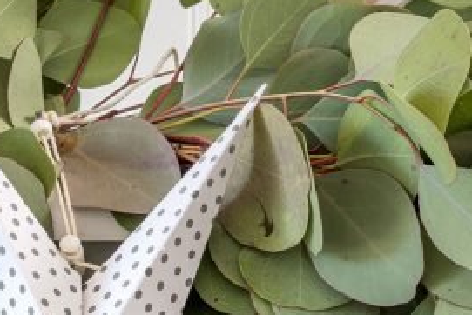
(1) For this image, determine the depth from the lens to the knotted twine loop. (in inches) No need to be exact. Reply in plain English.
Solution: Approximately 37 inches.
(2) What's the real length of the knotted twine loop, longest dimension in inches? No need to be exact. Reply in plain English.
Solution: I make the knotted twine loop about 3 inches.
